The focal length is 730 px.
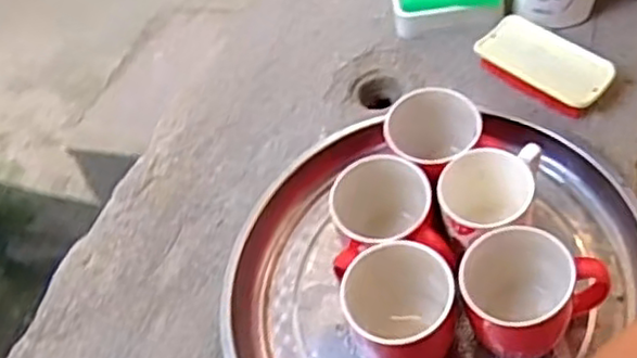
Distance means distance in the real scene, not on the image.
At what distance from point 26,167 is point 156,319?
46.92 inches

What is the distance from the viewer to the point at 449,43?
30.83 inches

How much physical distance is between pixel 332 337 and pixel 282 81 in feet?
0.971

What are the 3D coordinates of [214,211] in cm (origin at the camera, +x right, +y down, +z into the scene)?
(-9.2, 2.8, 70.1)

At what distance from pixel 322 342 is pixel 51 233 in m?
1.366

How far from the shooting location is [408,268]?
0.594m

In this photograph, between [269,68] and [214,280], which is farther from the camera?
[269,68]

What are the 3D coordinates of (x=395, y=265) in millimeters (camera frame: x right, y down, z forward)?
(64, 69, 597)

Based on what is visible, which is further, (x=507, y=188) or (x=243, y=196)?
(x=243, y=196)

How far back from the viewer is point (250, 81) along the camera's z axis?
31.21 inches

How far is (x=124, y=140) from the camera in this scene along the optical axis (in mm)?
881

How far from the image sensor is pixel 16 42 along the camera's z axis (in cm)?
195.9

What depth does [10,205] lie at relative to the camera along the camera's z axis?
175.6 centimetres

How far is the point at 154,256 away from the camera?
69.5 centimetres

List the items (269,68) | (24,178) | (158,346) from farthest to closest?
(24,178)
(269,68)
(158,346)

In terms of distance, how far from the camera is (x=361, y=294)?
59.6 cm

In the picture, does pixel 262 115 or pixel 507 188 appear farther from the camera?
pixel 262 115

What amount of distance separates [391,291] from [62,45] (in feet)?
5.132

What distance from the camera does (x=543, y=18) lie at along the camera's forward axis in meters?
0.748

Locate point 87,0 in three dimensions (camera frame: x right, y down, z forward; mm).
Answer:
(-589, -468, 1979)

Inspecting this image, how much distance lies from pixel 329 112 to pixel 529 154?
0.245m

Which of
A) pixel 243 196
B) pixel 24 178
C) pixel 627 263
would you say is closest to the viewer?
pixel 627 263

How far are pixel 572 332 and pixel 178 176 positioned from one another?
0.393 meters
